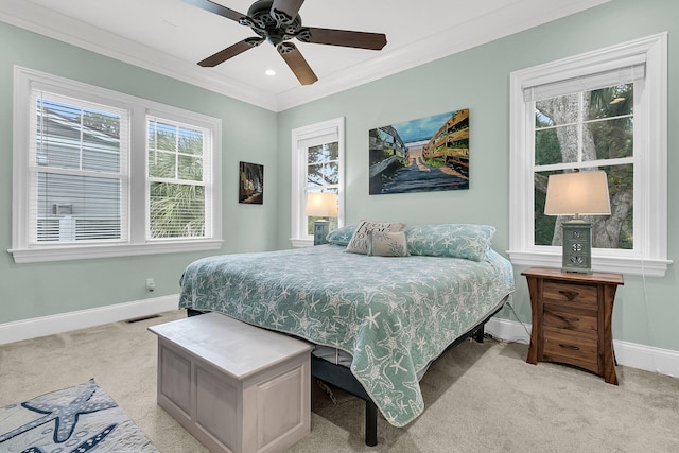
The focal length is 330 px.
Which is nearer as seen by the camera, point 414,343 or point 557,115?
point 414,343

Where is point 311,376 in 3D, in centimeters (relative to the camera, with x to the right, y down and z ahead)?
(-14, 75, 166)

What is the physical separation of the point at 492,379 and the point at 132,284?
3.52m

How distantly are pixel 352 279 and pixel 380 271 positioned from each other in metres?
0.36

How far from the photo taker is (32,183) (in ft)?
9.68

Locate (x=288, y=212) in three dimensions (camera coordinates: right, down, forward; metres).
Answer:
(-0.76, -0.20, 4.89)

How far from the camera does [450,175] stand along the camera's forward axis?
3.30 meters

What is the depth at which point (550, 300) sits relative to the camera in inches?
93.2

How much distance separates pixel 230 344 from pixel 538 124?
3.02 meters

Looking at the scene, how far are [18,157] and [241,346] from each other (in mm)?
2858

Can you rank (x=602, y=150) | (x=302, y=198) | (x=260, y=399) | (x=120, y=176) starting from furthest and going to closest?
(x=302, y=198) → (x=120, y=176) → (x=602, y=150) → (x=260, y=399)

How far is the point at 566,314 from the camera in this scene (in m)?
2.31

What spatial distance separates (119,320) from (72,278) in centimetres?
61

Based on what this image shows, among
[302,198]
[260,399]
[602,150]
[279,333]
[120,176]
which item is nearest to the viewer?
[260,399]

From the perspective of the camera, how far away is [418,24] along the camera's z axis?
10.2 ft

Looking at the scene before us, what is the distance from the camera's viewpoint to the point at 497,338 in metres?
2.96

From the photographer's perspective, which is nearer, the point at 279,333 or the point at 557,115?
the point at 279,333

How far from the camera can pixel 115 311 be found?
3.39m

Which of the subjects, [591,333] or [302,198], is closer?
[591,333]

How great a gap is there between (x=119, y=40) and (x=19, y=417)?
333 centimetres

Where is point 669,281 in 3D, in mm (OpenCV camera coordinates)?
(2307, 385, 2316)

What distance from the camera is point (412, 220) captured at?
3584 mm

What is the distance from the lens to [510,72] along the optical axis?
2.96m
